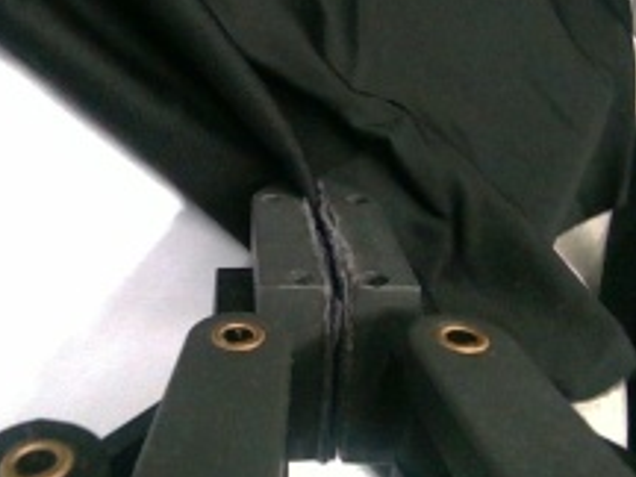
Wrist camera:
<question>what is distance between the surface at x=66, y=290 and the surface at x=275, y=33
Answer in centimetres. Number only.</question>
<answer>5.5</answer>
<question>Note to self: check how much farther the surface at x=572, y=22 is from the camera than the surface at x=463, y=437. Answer in centimetres. Number only.</question>
<answer>11.9</answer>
<question>Could you check which is nearer to the camera, the surface at x=13, y=363 or the surface at x=499, y=396?</question>
<answer>surface at x=499, y=396</answer>
<question>the depth at the surface at x=275, y=33 in centimetres? Number only.</question>
<answer>10.9</answer>
<question>Is the surface at x=66, y=290 less than 20 centimeters out from the lens? Return a boolean.</question>
<answer>true</answer>
<question>How far from the camera would you say the surface at x=357, y=116 is in centimetres? Number only.</question>
<answer>11.0</answer>
